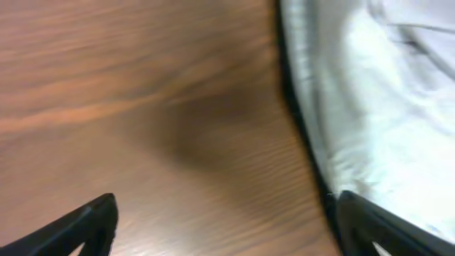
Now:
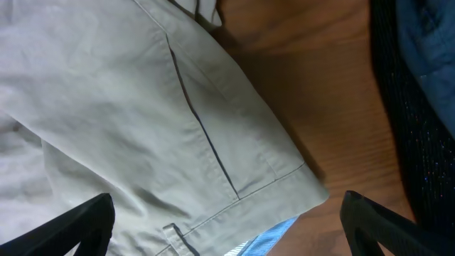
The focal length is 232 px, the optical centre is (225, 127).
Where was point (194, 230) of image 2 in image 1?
out of view
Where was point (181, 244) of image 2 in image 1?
out of view
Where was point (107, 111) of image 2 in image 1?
out of view
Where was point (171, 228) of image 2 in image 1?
out of view
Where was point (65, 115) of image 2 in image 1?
out of view
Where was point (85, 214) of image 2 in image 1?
on the gripper
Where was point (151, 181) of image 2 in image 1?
out of view
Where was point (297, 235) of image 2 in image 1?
out of view
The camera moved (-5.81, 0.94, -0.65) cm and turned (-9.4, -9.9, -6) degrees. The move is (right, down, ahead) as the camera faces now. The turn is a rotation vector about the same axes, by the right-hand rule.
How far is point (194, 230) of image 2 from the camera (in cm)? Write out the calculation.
In image 1: out of view, so can't triangulate
Depth by eye ~ 21.2 cm
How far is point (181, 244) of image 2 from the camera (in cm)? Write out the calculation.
In image 1: out of view, so can't triangulate
Depth by eye ~ 21.3 cm
